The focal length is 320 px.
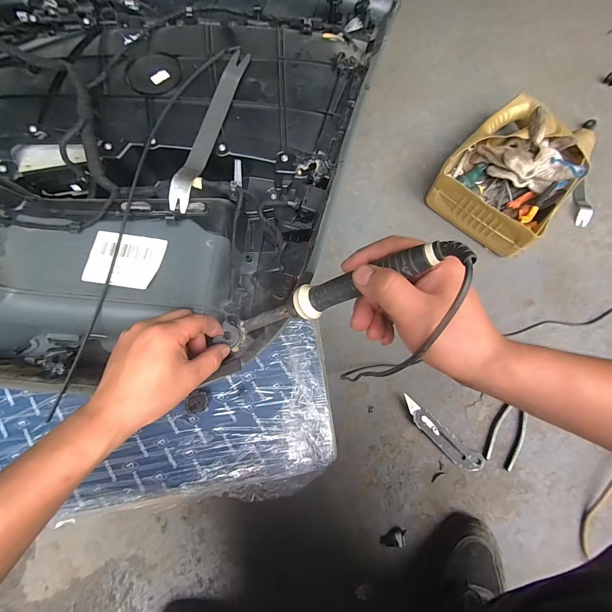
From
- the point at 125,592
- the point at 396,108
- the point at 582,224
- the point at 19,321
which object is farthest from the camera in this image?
the point at 396,108

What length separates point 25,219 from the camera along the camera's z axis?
1.204 feet

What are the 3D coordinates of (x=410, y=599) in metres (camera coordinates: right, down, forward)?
(0.156, 0.436, 0.461)

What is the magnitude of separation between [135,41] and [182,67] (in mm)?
79

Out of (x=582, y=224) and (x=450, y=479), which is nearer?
(x=450, y=479)

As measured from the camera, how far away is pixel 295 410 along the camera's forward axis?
0.39 metres

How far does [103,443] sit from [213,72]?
1.434 feet

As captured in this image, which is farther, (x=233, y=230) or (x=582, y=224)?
(x=582, y=224)

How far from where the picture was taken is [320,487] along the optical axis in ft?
1.71

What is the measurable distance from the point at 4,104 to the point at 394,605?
86.8cm

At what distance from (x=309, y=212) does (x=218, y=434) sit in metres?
0.29

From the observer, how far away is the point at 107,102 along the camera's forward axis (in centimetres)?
39.8

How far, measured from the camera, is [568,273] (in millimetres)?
604

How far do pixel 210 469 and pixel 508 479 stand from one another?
18.90 inches

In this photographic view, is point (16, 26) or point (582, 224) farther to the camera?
point (582, 224)

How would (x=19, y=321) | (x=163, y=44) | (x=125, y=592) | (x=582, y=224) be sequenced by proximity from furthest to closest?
(x=582, y=224) → (x=125, y=592) → (x=163, y=44) → (x=19, y=321)

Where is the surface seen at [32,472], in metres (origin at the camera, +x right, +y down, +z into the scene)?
(-0.188, 0.115, 0.222)

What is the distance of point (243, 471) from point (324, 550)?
255mm

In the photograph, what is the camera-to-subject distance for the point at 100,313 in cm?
34.1

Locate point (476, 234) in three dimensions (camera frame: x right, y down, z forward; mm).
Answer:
(328, -136, 600)

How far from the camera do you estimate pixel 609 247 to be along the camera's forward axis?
0.62 m

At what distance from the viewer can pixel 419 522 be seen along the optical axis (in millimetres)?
501

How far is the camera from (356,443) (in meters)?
0.53
